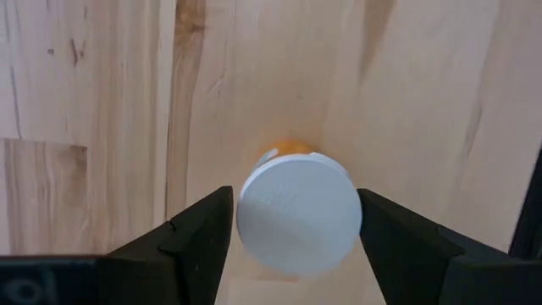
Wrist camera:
(1) Is the white cap seen at (300, 206) small enough across to fit a 10cm opening? Yes or no?
Solution: yes
